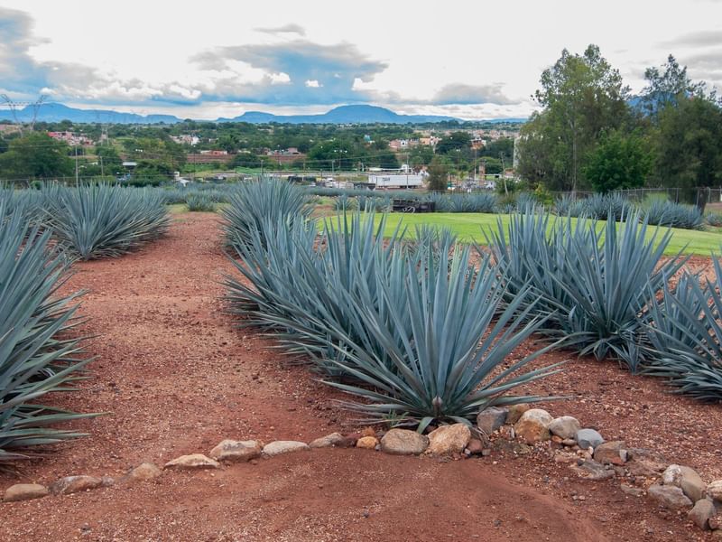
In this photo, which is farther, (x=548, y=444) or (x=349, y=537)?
(x=548, y=444)

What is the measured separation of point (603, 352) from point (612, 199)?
1793 cm

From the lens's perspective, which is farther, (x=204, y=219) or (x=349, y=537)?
(x=204, y=219)

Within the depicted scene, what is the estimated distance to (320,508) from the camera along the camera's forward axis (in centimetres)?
342

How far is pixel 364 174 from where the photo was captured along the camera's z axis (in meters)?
51.8

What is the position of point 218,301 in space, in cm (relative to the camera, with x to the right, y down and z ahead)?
(-162, 35, 834)

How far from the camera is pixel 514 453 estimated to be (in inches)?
164

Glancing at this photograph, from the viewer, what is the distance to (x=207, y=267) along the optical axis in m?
11.1

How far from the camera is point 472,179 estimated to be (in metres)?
78.8

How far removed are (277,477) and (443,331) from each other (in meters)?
1.33

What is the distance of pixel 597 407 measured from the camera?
5090mm

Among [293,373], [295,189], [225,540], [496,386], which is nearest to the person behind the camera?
[225,540]

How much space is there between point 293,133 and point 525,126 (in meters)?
20.4

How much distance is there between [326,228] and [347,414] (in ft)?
7.19

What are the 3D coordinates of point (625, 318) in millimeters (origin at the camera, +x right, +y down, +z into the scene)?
(2455, 439, 6766)

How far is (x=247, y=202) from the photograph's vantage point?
1268 centimetres

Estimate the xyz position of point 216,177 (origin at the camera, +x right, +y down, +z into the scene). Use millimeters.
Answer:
(-8434, -5439, 42500)

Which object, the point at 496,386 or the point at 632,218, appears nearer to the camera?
the point at 496,386

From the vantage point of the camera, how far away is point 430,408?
4.50 meters

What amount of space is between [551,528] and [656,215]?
19.2 m

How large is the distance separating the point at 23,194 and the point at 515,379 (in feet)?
37.5

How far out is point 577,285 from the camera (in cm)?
707

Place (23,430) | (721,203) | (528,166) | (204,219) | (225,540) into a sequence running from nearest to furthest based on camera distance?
(225,540) → (23,430) → (204,219) → (721,203) → (528,166)
